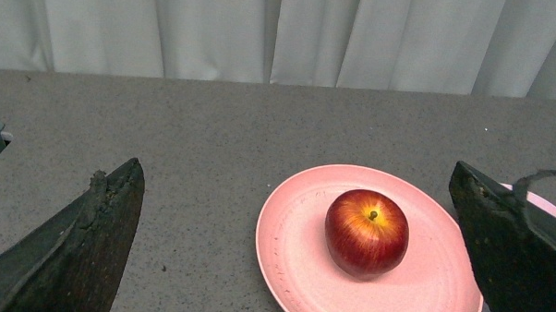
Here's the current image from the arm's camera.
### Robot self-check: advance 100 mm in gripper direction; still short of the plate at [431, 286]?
yes

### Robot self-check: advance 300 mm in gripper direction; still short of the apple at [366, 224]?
no

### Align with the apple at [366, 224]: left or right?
It's right for the apple at [366, 224].

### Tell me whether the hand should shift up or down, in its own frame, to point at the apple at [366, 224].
You'd move down.

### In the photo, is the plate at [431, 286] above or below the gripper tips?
The plate at [431, 286] appears below the gripper tips in the photo.

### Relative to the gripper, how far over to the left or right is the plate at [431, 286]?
From here, 16.3 cm to the right.

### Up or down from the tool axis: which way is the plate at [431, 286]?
Move down.

